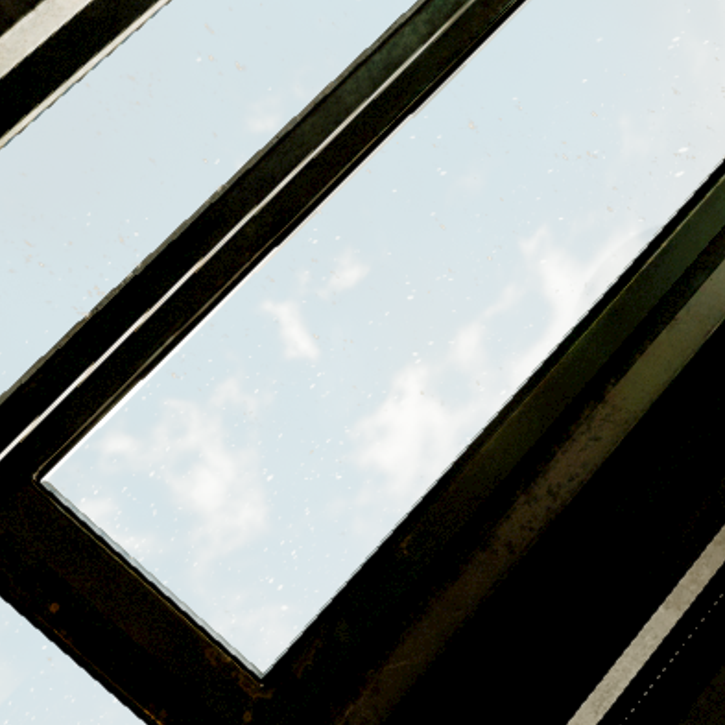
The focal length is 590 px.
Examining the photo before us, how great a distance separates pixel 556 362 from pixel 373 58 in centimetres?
74

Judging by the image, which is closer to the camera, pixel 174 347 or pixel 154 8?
pixel 154 8

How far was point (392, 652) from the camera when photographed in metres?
1.15

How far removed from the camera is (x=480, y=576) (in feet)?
3.85

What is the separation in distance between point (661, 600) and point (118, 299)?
49.6 inches

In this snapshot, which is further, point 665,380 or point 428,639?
point 665,380

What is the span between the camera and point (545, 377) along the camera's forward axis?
123 cm

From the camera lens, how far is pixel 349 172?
1.28m

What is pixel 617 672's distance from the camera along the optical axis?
1152 mm

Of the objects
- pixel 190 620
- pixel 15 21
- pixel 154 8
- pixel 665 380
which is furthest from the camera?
pixel 665 380

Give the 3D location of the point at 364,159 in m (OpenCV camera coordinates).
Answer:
(0.01, -0.43, 1.28)

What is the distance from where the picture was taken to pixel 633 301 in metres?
1.26

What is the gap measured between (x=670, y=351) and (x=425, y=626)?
31.1 inches

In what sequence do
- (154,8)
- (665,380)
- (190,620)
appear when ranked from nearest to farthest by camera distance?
(154,8), (190,620), (665,380)

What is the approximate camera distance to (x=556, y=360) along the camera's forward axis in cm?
124

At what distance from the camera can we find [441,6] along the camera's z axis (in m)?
1.30

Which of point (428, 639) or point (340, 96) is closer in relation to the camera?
point (428, 639)

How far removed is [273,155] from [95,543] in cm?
83

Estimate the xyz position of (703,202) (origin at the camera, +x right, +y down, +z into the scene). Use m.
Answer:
(0.78, -0.36, 1.29)

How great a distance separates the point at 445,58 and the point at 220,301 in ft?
2.36

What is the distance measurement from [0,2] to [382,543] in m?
1.07

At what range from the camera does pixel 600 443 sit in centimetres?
122

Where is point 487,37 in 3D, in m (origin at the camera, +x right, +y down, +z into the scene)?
(0.28, -0.71, 1.33)
